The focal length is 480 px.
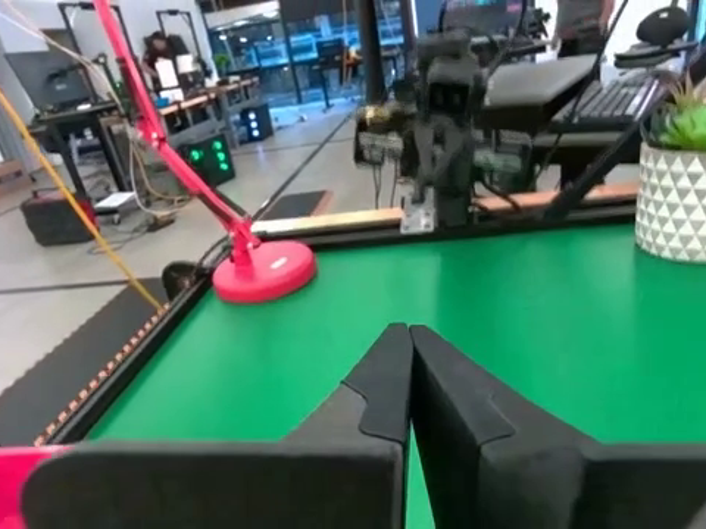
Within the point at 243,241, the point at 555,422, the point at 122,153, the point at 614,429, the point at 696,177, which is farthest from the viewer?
the point at 122,153

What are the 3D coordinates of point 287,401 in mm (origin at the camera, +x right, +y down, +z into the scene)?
(-61, 128, 441)

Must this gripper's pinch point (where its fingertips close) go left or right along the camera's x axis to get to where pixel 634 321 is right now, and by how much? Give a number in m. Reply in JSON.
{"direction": "right", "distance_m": 0.263}

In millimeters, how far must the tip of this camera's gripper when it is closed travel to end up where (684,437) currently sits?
328

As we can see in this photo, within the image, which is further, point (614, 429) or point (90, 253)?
point (90, 253)

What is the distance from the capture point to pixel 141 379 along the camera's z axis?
514mm

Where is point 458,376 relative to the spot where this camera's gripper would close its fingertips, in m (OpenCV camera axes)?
(0.005, -0.002, -0.031)

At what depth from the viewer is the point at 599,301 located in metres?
0.495

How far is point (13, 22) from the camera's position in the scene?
14.880 feet

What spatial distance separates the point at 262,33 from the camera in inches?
221.44

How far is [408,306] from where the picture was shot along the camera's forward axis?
55.6 cm

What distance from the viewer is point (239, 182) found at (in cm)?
459.1

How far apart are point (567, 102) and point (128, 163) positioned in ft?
13.778

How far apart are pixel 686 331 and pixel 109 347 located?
2.338 meters

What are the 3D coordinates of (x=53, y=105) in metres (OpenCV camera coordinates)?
(-2.420, -1.289, 3.872)

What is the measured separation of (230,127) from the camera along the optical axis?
5643 millimetres

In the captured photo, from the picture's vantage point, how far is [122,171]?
4.346 metres

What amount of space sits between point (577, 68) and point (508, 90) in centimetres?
26.2

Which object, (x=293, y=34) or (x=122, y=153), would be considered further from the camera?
(x=293, y=34)

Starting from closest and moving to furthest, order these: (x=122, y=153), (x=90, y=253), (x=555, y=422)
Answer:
(x=555, y=422)
(x=90, y=253)
(x=122, y=153)

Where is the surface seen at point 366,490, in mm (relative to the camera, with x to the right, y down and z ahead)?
(1, 17, 36)

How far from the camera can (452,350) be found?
3.59 inches

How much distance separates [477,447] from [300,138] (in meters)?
5.950

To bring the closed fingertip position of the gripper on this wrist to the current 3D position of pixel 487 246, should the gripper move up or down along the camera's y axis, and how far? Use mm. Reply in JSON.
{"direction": "up", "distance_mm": 46}

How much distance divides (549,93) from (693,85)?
1.211 ft

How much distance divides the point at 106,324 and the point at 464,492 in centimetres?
271.8

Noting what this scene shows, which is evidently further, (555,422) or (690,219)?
(690,219)
